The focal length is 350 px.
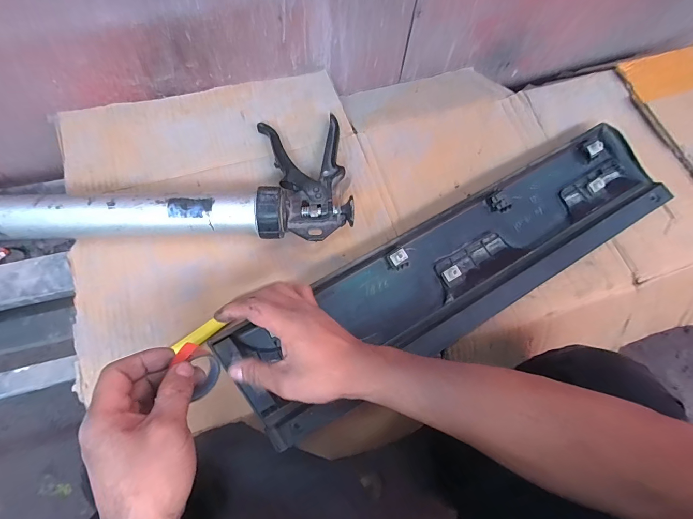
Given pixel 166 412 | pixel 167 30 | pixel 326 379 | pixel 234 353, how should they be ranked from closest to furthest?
1. pixel 166 412
2. pixel 326 379
3. pixel 234 353
4. pixel 167 30

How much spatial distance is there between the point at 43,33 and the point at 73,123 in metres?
0.113

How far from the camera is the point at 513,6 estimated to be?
1.875ft

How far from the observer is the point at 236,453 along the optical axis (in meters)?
0.673

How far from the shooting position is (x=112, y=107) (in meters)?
0.522

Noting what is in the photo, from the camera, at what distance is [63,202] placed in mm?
416

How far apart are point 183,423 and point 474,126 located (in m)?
0.529

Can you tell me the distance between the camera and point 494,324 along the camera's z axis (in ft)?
1.452

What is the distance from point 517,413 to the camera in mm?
265

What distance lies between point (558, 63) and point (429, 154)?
0.422 metres

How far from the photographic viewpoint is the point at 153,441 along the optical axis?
0.243 m

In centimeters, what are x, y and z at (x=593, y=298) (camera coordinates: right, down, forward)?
(31.6, 4.9, 45.2)

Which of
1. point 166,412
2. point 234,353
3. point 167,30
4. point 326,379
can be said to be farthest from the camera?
point 167,30

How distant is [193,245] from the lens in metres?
0.453

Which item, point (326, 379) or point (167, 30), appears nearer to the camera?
point (326, 379)

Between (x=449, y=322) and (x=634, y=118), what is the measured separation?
0.484 m

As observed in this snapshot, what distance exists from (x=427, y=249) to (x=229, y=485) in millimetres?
578

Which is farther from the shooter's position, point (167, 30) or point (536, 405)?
point (167, 30)

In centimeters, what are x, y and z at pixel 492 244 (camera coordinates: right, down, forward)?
(19.2, -2.0, 46.7)

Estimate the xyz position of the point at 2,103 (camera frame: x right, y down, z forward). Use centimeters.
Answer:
(-47.2, -21.4, 48.5)

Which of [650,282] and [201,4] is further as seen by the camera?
[650,282]

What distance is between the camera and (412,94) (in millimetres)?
592

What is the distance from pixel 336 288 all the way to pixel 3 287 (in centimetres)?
40.3
